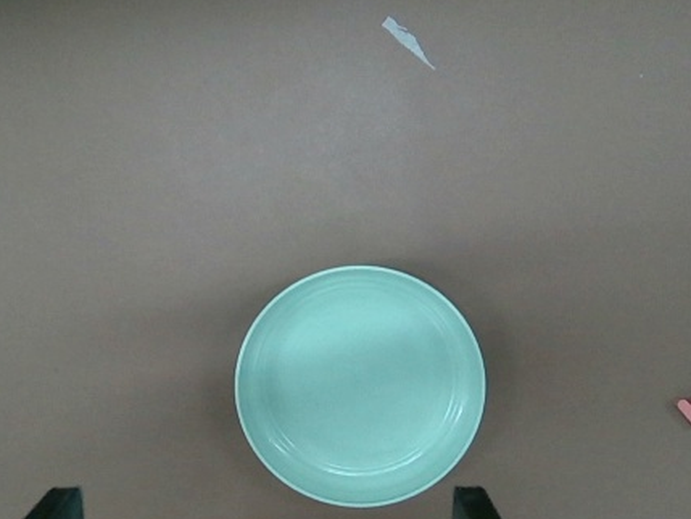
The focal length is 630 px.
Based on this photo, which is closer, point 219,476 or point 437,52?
point 437,52

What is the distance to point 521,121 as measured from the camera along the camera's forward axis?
0.501m

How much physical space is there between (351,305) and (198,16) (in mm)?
259

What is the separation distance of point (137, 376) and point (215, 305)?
0.090m

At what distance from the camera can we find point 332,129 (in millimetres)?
498

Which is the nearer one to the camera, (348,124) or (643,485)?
(348,124)

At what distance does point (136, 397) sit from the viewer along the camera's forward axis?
1.696 ft

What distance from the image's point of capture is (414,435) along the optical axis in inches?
20.48

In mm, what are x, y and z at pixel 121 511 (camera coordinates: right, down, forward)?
(-194, 219, 527)

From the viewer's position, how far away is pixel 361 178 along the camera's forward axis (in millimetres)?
503

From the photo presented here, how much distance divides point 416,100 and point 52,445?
0.420 metres

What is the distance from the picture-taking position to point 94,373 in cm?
51.4

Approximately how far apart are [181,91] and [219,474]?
0.321 metres

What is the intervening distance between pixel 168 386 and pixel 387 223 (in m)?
0.228

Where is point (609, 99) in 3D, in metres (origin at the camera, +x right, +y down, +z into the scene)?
(0.207, -0.126, 0.501)

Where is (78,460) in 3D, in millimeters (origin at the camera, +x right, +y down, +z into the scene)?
(-230, 173, 521)

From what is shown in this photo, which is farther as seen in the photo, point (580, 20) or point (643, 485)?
point (643, 485)

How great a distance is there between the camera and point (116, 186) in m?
0.498

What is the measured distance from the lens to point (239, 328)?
513mm

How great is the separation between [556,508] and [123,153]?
1.530 ft

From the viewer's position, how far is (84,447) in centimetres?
52.0
